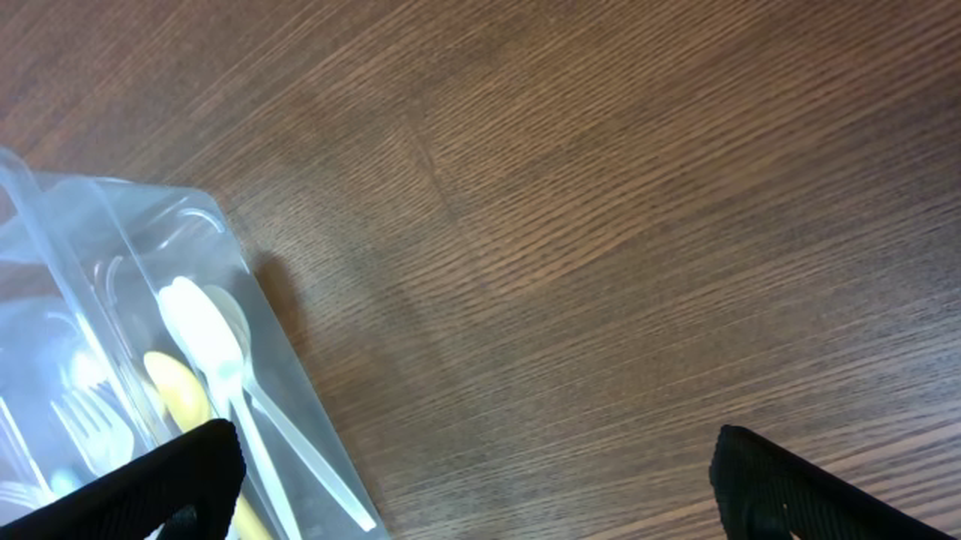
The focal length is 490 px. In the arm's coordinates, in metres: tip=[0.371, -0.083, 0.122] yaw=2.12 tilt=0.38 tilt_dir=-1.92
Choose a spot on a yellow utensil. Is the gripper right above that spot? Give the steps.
Yellow utensil: pixel (182, 392)
Spot straight below the gripper: (548, 306)
Offset right in the picture ~ -0.201 m
Offset up in the picture ~ -0.058 m
Picture right, in the arm's axes = (cos(yaw), sin(yaw)) = (cos(2.12), sin(2.12)) = (-0.522, 0.853)
Picture up, in the arm's axes = (-sin(yaw), cos(yaw)) = (-0.853, -0.522)
Move = offset right * picture right + offset up * picture up = -0.201 * (-0.522, 0.853) + (-0.058) * (-0.853, -0.522) = (0.154, -0.141) m
New position = tip + move = (0.371, -0.083) + (0.154, -0.141) = (0.525, -0.224) m
Length of the move = sqrt(0.154**2 + (-0.141)**2) = 0.209 m
Lined up (within 0.02 m)? 0.209 >= 0.02, so no
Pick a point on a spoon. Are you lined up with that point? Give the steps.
Spoon: pixel (221, 299)
Spot straight below the gripper: (548, 306)
Offset right in the picture ~ -0.167 m
Offset up in the picture ~ -0.002 m
Picture right, in the arm's axes = (cos(yaw), sin(yaw)) = (cos(2.12), sin(2.12)) = (-0.522, 0.853)
Picture up, in the arm's axes = (-sin(yaw), cos(yaw)) = (-0.853, -0.522)
Move = offset right * picture right + offset up * picture up = -0.167 * (-0.522, 0.853) + (-0.002) * (-0.853, -0.522) = (0.089, -0.141) m
New position = tip + move = (0.371, -0.083) + (0.089, -0.141) = (0.460, -0.224) m
Length of the move = sqrt(0.089**2 + (-0.141)**2) = 0.167 m
Lined up (within 0.02 m)? 0.167 >= 0.02, so no
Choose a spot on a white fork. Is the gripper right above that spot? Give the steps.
White fork: pixel (98, 429)
Spot straight below the gripper: (548, 306)
Offset right in the picture ~ -0.290 m
Offset up in the picture ~ -0.100 m
Picture right, in the arm's axes = (cos(yaw), sin(yaw)) = (cos(2.12), sin(2.12)) = (-0.522, 0.853)
Picture up, in the arm's axes = (-sin(yaw), cos(yaw)) = (-0.853, -0.522)
Move = offset right * picture right + offset up * picture up = -0.290 * (-0.522, 0.853) + (-0.100) * (-0.853, -0.522) = (0.237, -0.195) m
New position = tip + move = (0.371, -0.083) + (0.237, -0.195) = (0.608, -0.278) m
Length of the move = sqrt(0.237**2 + (-0.195)**2) = 0.307 m
Lined up (within 0.02 m)? 0.307 >= 0.02, so no
